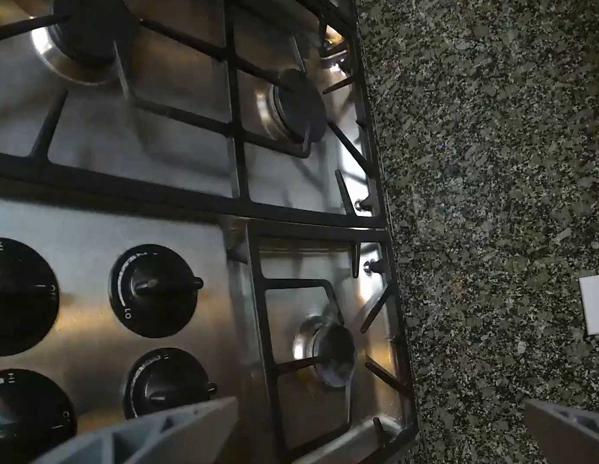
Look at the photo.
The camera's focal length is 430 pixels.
Depth-wise, point (348, 416) or point (509, 212): which comes first?
point (348, 416)
how far between point (507, 197) and point (348, 416)
Give it in centimeters. Just the number.
33.6
between point (586, 330) and point (28, 310) which is further from camera
point (586, 330)
Would you say point (152, 15) is behind point (18, 119), depth-wise, from the camera's view? (Y/N)
Y.
Tell me if point (507, 197) is beyond 90 centimetres from the camera. (Y/N)
N.
Tell me how far it is between point (18, 119) and point (509, 212). Give it in centimeters. Just the number.
50.5
